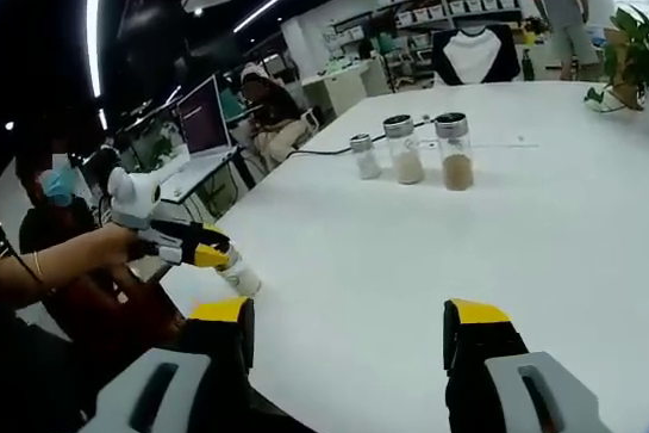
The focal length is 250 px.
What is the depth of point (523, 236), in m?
0.272
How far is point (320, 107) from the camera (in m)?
3.809
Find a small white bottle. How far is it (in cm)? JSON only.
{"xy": [236, 272], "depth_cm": 32.7}
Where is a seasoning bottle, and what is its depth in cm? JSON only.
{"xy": [397, 127], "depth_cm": 41.6}
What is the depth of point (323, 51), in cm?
535.9
